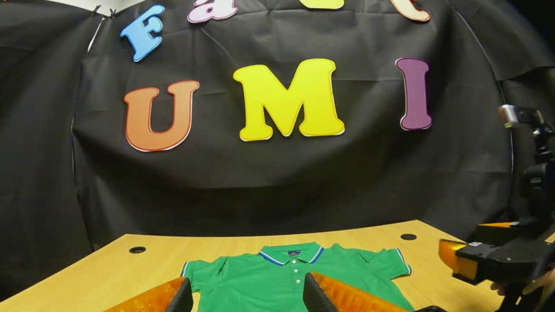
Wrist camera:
Question: Does the spot at column 263, row 243 lie farther from the camera than the spot at column 215, row 178?
Answer: No

Question: What distance separates the spot at column 118, row 213 from the camera? (Unit: m) Number only.
Answer: 0.673

Question: Compute the depth of the spot at column 161, row 88 in camera coordinates. (Unit: m) Number only.
Answer: 0.739

Question: How far apart are the spot at column 263, row 23 and the spot at column 161, row 88 in real space, point to point? (Unit: m) Number only.
Answer: 0.516

